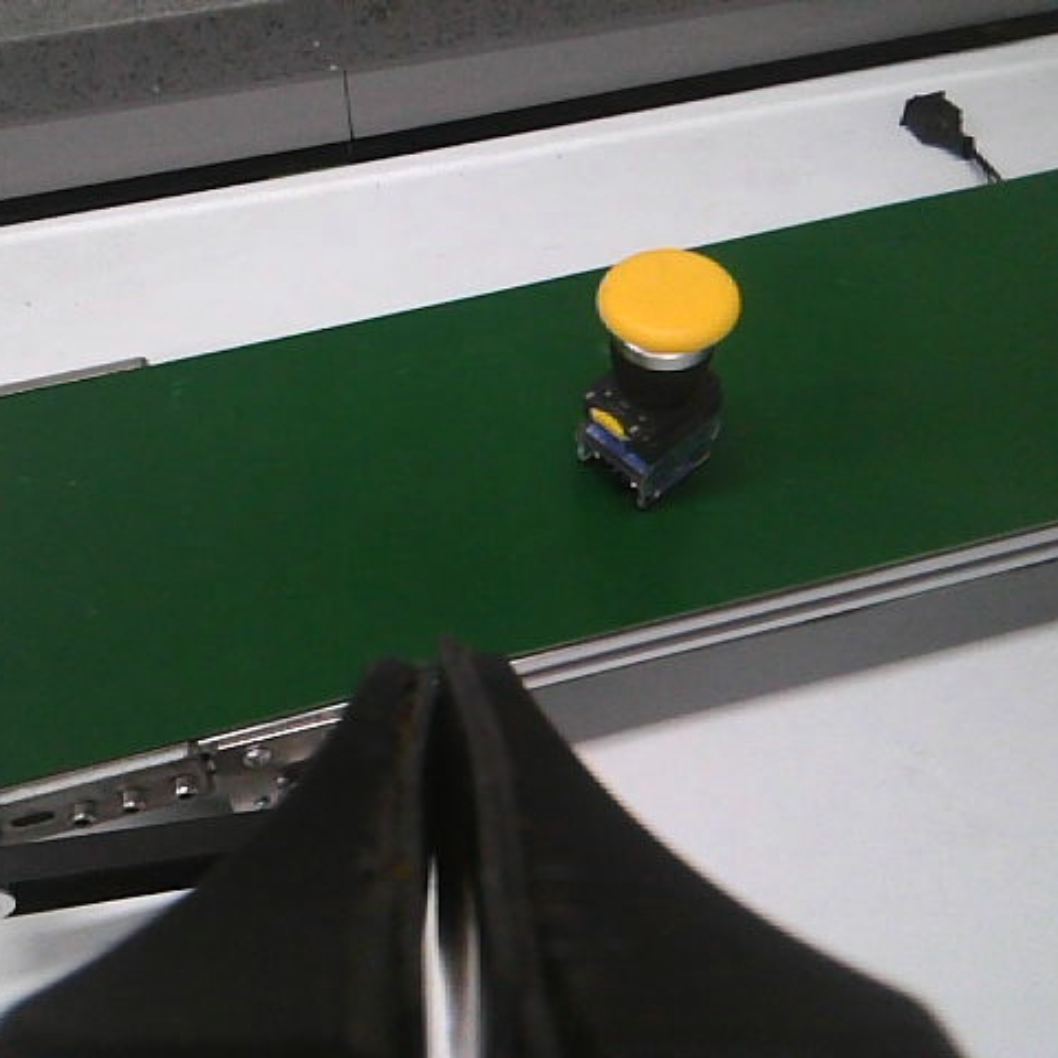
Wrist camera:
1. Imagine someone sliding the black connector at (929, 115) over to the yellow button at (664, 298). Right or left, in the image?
left
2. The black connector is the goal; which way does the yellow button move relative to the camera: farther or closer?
farther
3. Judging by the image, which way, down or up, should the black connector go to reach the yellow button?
down
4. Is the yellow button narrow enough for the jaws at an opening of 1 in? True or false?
false
